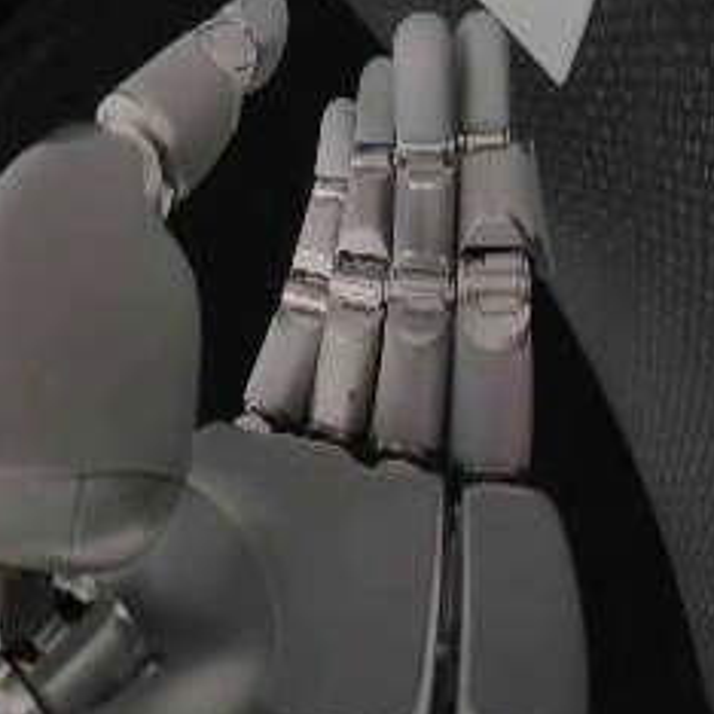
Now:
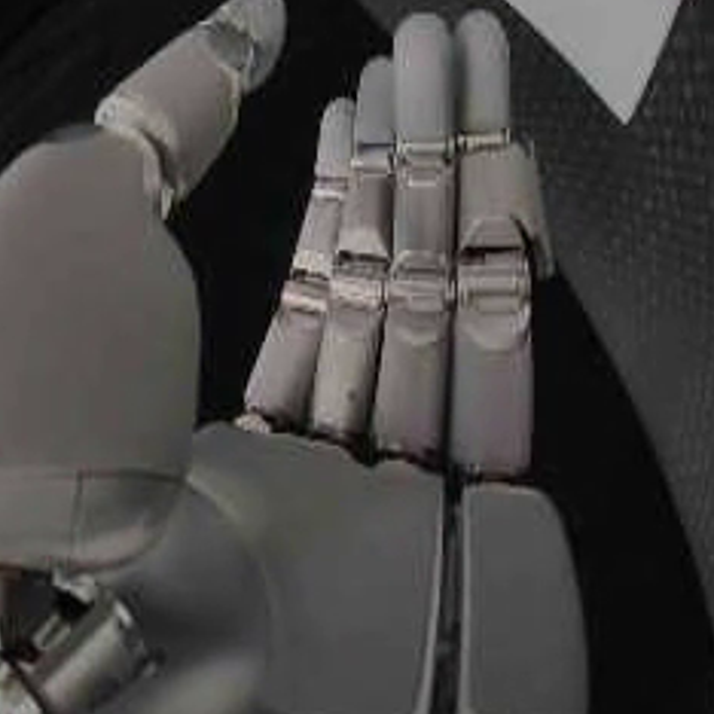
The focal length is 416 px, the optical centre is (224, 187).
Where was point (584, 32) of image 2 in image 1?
[521, 1]
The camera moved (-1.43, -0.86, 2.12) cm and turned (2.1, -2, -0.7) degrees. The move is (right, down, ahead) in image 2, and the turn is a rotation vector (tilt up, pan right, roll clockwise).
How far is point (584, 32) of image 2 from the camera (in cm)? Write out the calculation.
Same point in image 1: (521, 1)
Lens distortion: too large to triangulate
Depth ~ 15.5 cm
